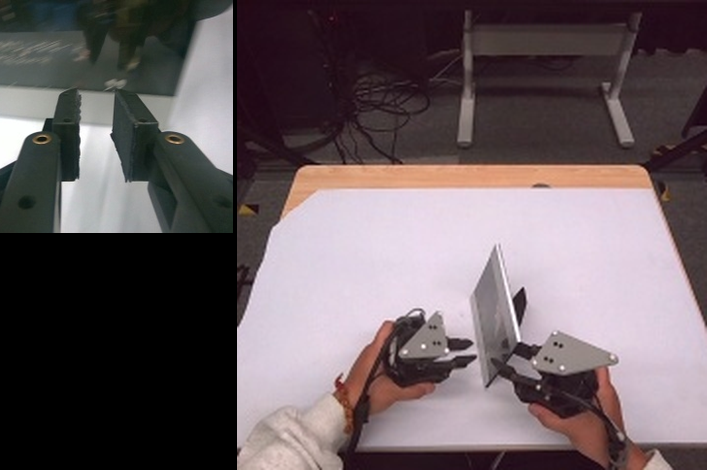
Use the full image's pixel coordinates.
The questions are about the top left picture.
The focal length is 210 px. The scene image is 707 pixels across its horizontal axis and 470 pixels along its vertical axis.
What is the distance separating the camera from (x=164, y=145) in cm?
7.4

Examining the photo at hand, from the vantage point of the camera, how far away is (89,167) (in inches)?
5.34

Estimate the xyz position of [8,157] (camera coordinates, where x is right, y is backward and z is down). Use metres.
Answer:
(-0.074, -0.135, 0.029)

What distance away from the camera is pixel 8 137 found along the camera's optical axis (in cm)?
14.3

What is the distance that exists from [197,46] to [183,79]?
41 millimetres

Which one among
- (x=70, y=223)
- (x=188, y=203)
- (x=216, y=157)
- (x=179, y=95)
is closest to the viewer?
(x=188, y=203)

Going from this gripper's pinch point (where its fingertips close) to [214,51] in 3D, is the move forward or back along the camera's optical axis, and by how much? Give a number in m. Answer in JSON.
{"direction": "forward", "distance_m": 0.088}

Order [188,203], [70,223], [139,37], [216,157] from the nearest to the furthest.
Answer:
[188,203] < [139,37] < [70,223] < [216,157]

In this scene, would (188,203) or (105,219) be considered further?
(105,219)

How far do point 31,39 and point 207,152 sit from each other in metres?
0.126

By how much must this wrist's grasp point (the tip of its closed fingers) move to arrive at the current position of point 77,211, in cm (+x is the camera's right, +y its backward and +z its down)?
(-1.1, -1.4, 6.0)

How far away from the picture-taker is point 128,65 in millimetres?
100

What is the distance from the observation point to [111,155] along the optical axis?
0.141m

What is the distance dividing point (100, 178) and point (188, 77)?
10.8 cm

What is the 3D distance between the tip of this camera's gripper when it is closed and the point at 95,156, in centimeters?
4.5

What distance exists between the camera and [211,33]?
8.20 inches

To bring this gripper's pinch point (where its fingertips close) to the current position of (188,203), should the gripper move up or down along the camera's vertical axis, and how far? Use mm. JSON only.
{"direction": "down", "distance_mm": 26}

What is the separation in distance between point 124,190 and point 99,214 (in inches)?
0.81

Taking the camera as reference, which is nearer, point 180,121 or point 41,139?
point 41,139

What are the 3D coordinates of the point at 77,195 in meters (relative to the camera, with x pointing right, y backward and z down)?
(-0.024, -0.126, 0.048)

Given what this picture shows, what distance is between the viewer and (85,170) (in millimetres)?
135

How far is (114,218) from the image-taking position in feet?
0.398

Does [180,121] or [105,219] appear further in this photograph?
[180,121]

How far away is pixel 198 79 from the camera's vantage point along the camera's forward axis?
0.585ft

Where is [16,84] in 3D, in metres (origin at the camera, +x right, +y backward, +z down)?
(-0.059, -0.118, -0.019)

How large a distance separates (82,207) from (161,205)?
67 millimetres

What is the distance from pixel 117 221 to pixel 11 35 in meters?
0.118
